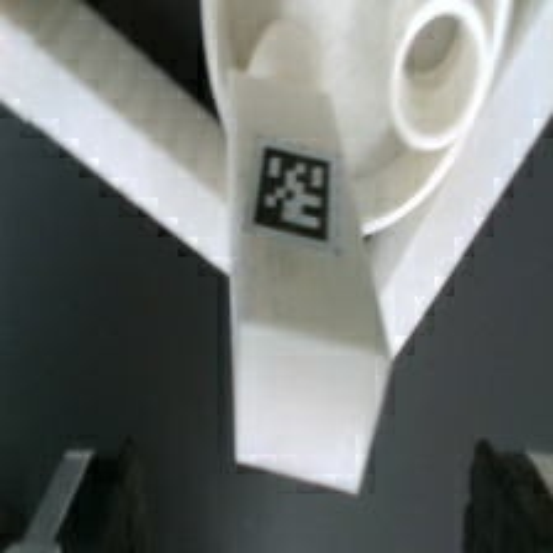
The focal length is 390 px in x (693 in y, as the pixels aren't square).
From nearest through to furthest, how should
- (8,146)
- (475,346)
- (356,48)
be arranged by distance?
(356,48) < (8,146) < (475,346)

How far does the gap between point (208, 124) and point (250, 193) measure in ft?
0.252

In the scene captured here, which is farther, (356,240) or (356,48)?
(356,48)

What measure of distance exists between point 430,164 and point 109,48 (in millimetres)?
131

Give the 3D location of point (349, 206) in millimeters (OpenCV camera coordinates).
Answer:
(19, -10, 109)

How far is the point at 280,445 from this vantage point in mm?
106

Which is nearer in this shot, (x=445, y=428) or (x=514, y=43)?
(x=514, y=43)

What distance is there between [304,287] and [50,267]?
0.192 meters

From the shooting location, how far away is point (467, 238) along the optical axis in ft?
0.522

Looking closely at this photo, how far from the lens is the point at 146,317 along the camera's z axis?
23.4 cm

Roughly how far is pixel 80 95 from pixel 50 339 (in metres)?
0.138

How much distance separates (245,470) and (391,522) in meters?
0.110

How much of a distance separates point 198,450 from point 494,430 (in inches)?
7.70

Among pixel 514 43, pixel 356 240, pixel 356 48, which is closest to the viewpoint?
pixel 356 240

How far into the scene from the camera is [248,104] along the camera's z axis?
0.124 metres

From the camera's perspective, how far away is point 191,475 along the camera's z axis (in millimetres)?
291

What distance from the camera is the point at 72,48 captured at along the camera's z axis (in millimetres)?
147

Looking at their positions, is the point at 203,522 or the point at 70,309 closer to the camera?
the point at 70,309

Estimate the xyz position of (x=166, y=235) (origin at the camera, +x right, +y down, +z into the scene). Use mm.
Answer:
(-61, -11, 210)

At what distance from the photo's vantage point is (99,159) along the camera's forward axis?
0.159 meters

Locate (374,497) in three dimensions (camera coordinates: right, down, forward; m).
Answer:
(0.067, 0.091, 0.279)

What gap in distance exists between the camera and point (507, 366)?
8.77 inches

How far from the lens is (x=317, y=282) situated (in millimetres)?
96
